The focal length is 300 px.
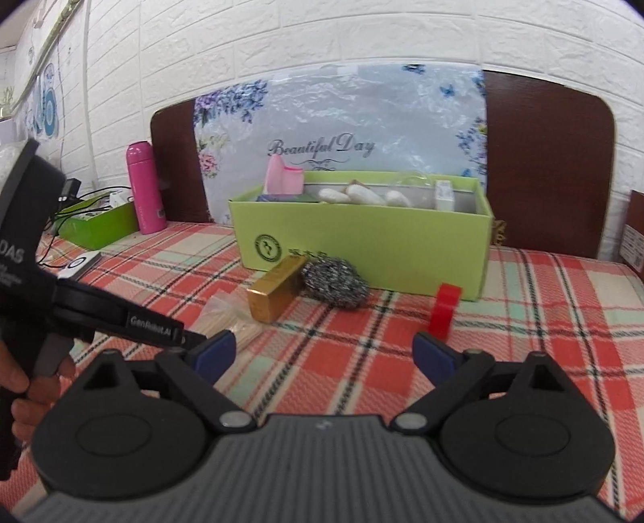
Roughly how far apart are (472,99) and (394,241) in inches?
9.31

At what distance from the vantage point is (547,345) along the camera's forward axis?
0.201 m

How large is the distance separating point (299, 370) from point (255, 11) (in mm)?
548

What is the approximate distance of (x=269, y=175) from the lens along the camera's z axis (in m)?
0.383

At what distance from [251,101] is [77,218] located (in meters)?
0.454

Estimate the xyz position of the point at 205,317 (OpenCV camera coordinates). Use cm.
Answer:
(-11.9, 5.8, 28.3)

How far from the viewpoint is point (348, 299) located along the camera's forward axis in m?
0.257

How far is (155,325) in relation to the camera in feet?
0.449

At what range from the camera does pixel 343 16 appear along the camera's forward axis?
0.339m

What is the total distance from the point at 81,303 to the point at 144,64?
693mm

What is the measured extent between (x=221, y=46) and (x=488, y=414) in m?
0.612

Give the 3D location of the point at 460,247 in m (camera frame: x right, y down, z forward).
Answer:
(0.123, -0.011, 0.248)

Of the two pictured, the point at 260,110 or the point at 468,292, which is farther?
the point at 260,110

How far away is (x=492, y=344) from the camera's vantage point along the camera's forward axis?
0.218 m

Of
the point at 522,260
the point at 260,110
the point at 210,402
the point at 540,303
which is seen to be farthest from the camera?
the point at 260,110

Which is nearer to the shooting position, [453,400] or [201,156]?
[453,400]

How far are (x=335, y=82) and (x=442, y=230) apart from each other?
27.4 centimetres

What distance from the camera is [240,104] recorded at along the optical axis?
439mm

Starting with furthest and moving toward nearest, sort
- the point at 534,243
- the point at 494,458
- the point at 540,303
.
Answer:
the point at 534,243 > the point at 540,303 > the point at 494,458

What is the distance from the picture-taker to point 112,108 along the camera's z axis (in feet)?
1.950

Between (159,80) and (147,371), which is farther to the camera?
(159,80)

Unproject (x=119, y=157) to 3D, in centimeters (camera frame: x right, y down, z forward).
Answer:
(-56.2, -28.5, 65.4)

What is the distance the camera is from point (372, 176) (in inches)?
16.11
